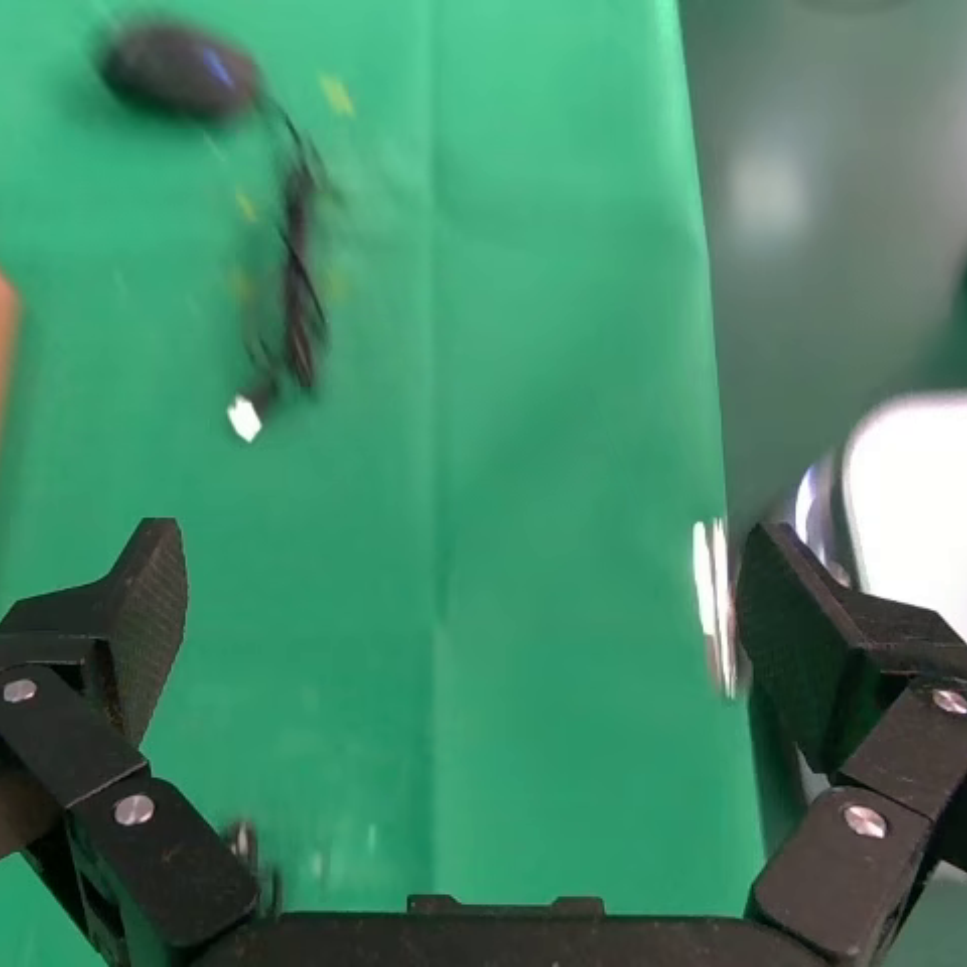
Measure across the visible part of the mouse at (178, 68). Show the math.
Real size ≈ 10.1 cm
Opposite edges: (101, 48), (263, 92)
Size in the image = sqrt((263 - 101)^2 + (92 - 48)^2) = 168 px
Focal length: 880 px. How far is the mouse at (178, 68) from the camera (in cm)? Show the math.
Distance = focal length * real size / size in the image = 880 * 10.1 / 168 = 52.9 cm
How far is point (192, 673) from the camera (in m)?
0.417
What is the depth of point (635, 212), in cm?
49.2
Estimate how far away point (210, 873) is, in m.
0.079
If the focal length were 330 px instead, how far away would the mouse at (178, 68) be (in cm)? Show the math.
Distance = focal length * real size / size in the image = 330 * 10.1 / 168 = 19.8 cm
